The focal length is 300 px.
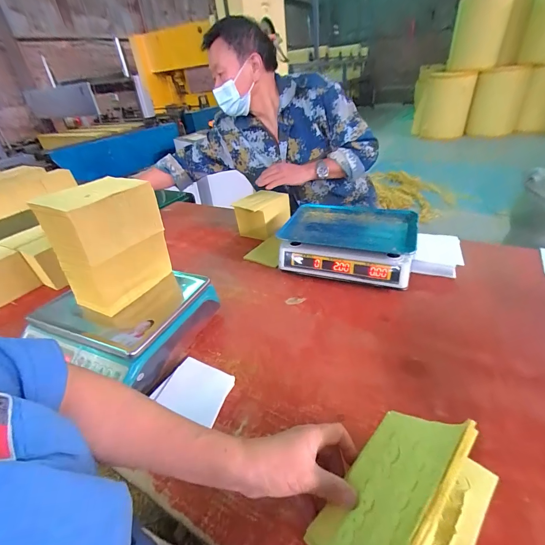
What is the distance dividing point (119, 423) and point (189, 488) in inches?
6.68

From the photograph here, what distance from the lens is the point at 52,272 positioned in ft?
2.755

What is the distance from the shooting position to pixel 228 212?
1.219 m

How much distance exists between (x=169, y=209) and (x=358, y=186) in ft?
2.533

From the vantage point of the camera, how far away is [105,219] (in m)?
0.530

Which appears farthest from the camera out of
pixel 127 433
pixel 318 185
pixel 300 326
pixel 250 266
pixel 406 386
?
pixel 318 185

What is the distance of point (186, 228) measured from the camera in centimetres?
106.2

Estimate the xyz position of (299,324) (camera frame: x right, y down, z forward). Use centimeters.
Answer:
(5.7, 11.0, 62.8)

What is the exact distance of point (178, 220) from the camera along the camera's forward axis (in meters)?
1.128

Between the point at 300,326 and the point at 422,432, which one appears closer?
the point at 422,432

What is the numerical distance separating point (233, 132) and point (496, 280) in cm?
88.4

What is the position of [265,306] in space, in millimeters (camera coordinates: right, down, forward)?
(-17, 79, 699)

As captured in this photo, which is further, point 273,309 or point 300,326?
point 273,309

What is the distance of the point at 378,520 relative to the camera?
0.896 feet

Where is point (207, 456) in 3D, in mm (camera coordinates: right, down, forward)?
(-67, 188, 305)

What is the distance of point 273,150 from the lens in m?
1.014

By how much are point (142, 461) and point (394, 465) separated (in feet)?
0.853

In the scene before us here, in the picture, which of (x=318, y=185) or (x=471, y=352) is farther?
(x=318, y=185)

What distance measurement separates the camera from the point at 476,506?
0.286 metres

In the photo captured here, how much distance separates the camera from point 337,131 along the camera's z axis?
940mm

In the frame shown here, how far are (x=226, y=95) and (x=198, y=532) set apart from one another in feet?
3.274

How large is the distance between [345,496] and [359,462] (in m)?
0.042

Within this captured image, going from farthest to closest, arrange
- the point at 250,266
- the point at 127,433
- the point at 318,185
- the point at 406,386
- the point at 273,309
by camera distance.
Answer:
1. the point at 318,185
2. the point at 250,266
3. the point at 273,309
4. the point at 406,386
5. the point at 127,433
